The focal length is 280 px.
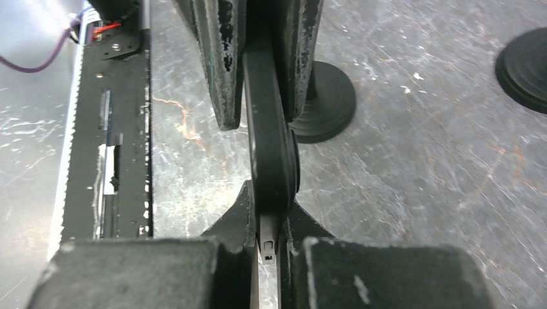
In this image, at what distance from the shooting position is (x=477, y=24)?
35.4cm

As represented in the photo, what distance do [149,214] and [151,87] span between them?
19.0cm

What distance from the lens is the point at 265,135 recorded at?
0.216 ft

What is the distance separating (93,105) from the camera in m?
0.409

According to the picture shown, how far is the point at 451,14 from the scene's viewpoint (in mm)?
367

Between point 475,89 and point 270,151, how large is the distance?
1.172ft

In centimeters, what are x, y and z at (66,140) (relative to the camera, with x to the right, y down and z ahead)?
(-29.1, -2.2, 39.2)

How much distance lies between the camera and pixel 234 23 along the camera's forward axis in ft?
0.211

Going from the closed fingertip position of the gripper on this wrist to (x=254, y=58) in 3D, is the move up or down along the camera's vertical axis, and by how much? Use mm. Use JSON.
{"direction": "up", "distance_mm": 42}

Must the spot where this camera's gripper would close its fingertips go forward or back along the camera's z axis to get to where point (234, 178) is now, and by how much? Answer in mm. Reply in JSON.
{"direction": "forward", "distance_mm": 180}

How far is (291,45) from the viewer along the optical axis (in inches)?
2.78

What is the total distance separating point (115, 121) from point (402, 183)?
381 millimetres

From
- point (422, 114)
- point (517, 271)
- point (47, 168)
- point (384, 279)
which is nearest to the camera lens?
point (384, 279)

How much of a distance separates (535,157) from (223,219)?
0.342 m

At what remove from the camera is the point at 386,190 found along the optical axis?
0.295 meters

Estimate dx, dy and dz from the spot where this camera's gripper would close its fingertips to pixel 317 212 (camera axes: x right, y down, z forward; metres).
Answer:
(0.050, 0.045, 0.149)

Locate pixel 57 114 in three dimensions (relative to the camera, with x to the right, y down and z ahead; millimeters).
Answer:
(-322, -62, 415)

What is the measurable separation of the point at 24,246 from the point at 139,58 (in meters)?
0.296

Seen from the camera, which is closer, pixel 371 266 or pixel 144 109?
pixel 371 266

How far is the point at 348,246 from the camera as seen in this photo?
3.4 cm

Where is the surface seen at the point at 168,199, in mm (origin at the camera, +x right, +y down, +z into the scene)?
(-125, 53, 334)

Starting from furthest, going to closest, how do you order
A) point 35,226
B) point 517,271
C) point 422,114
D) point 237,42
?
1. point 35,226
2. point 422,114
3. point 517,271
4. point 237,42

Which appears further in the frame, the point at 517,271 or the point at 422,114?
the point at 422,114

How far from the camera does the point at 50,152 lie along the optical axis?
388 millimetres

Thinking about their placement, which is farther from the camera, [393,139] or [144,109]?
[144,109]

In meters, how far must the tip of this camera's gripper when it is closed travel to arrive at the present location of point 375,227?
0.180
